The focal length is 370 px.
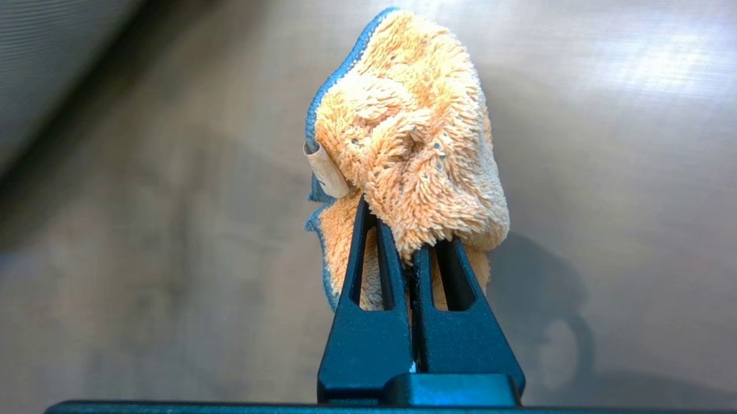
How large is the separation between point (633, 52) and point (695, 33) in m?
0.023

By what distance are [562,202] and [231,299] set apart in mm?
262

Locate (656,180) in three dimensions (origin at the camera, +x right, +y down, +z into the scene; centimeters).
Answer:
(14.1, -1.3, 17.9)

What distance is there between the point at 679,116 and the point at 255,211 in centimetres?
26.2

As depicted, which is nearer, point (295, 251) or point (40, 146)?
point (295, 251)

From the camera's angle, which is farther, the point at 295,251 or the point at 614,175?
the point at 295,251

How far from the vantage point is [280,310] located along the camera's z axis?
0.968 feet

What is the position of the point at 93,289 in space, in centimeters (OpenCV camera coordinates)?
(-29.3, 8.8, 39.1)

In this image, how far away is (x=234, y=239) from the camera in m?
0.299

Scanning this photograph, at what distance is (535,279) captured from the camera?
21.2cm

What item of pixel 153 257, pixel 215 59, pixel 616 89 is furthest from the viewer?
pixel 153 257

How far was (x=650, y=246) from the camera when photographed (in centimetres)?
18.5

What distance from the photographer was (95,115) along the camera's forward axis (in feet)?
1.088

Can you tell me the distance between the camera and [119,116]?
1.051 feet

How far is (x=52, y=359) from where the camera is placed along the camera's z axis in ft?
1.513

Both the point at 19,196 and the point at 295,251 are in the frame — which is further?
the point at 19,196

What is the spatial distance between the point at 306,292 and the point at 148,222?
0.169m

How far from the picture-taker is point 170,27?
0.278 metres

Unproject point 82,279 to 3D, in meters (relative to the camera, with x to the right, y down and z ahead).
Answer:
(-0.308, 0.078, 0.395)

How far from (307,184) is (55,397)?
0.502 metres

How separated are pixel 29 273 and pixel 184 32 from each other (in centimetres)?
37.7

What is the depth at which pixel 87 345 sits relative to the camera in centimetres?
41.9

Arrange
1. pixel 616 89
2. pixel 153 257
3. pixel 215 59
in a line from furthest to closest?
pixel 153 257
pixel 215 59
pixel 616 89
